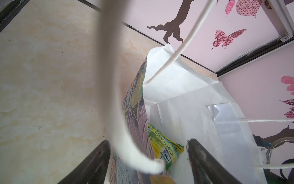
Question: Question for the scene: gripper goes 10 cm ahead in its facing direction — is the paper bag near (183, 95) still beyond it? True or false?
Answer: true

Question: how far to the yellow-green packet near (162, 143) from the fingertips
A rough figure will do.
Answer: ~19 cm

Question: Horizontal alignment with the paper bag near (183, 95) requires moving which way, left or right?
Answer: right

